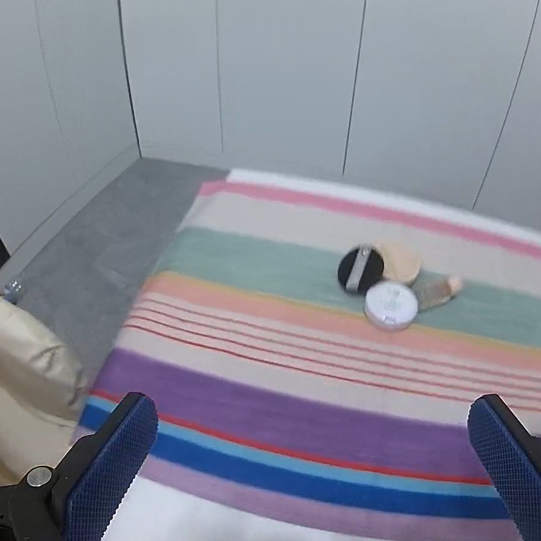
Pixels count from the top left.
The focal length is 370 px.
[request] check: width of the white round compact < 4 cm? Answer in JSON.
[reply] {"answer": false}
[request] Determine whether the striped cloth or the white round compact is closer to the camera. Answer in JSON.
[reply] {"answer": "striped cloth"}
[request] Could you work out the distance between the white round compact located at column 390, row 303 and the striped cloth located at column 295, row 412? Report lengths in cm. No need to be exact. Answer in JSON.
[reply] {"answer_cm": 15}
